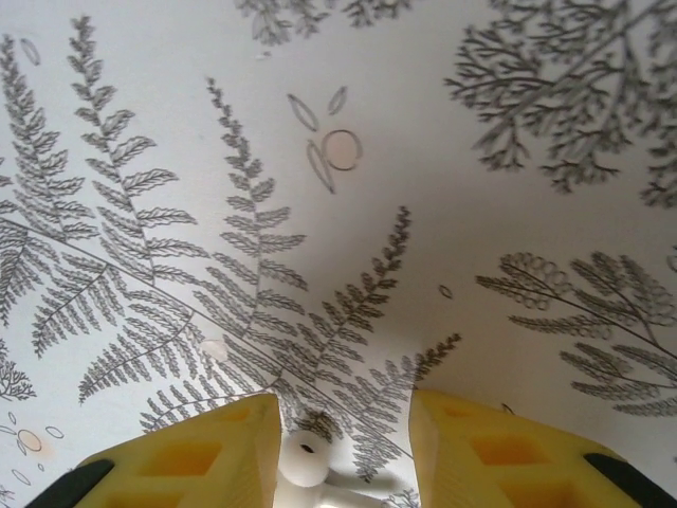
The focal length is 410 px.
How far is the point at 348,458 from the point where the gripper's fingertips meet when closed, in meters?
0.02

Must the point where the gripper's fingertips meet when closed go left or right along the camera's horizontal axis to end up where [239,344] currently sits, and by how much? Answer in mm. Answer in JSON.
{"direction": "left", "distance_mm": 26}

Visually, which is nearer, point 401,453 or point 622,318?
point 622,318

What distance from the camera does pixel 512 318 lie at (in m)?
0.08

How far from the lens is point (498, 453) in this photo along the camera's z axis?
2.83 inches

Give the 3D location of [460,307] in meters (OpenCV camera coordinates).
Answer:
(0.023, 0.011, 0.081)

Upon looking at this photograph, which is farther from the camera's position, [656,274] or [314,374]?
[314,374]

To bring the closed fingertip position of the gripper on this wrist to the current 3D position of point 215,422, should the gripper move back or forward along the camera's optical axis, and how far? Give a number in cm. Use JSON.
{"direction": "back", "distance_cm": 1.8}

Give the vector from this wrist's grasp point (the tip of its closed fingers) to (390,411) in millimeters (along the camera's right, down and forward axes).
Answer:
(10, 1, 1)

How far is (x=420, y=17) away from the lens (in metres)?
0.07

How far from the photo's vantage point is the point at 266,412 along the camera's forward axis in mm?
81

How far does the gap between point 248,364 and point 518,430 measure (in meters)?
0.06

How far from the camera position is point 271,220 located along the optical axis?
85mm

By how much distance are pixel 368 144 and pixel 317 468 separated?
0.08m

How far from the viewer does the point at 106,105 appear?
0.276 feet

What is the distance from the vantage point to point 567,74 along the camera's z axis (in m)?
0.06

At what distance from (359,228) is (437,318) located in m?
0.02

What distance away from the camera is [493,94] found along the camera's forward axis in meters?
0.07

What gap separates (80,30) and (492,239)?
0.09 metres

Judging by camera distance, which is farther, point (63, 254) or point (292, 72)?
point (63, 254)

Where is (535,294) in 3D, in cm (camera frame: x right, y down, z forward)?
(3.6, 0.8, 7.7)

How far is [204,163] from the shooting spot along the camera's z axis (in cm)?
8.4

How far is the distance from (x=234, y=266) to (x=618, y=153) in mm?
75

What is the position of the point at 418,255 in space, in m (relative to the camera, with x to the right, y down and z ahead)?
(0.015, 0.000, 0.080)

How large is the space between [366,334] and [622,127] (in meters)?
0.06
